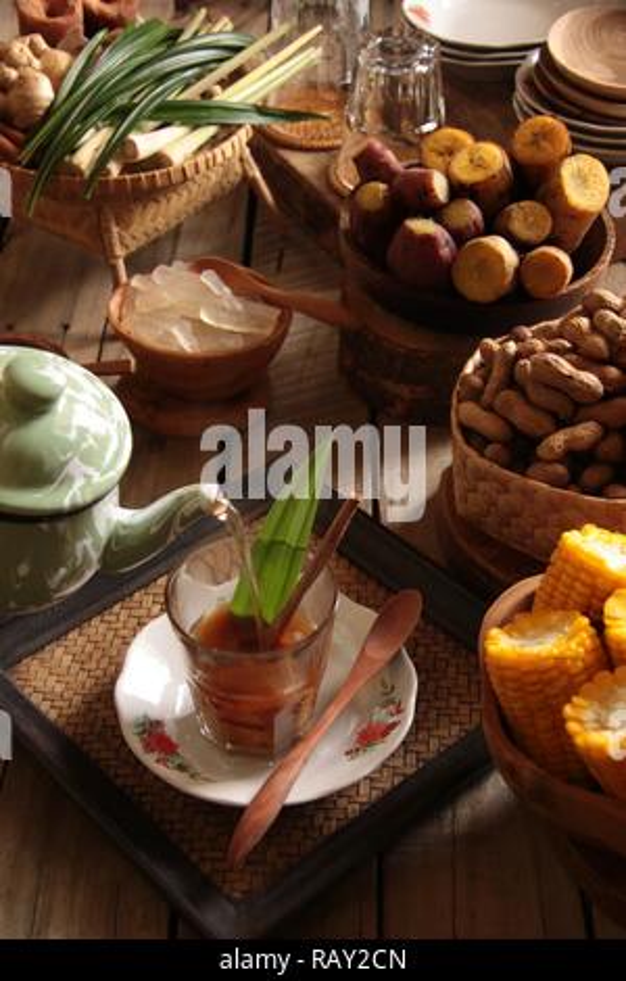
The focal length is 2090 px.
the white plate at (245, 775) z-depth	104 cm
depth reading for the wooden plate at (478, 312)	122 cm
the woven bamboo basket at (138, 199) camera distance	134 cm
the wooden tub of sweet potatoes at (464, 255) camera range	122 cm
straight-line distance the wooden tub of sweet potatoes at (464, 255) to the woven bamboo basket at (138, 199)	23 cm
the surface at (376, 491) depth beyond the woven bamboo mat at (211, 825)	22 cm
